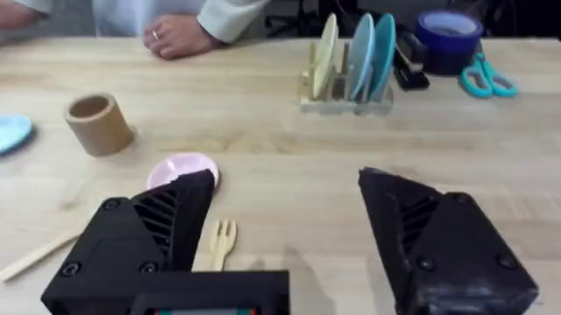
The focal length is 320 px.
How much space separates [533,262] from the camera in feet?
0.994

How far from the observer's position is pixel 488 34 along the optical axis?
223.7 cm

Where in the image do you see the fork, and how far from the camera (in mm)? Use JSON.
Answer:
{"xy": [221, 241], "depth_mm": 321}

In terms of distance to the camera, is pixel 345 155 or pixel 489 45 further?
pixel 489 45

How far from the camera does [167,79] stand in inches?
20.81

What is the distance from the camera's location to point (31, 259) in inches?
12.04

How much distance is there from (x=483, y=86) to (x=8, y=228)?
2.115 ft

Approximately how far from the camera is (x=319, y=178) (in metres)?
0.378

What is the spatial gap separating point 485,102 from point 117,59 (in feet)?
2.017

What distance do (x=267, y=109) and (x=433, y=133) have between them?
23.0 cm

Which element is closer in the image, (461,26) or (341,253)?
(341,253)

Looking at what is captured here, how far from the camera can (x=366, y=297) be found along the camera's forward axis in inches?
11.15

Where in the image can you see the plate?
(181,170)

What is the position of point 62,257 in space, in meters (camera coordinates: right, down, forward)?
(-0.216, 0.103, 0.312)

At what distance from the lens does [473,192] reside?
1.180 feet

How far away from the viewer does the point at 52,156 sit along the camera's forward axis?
0.408m

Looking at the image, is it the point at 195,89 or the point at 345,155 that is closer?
the point at 345,155

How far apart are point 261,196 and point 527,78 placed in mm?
478

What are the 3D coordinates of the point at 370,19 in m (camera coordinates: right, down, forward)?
(0.107, -0.167, 0.400)
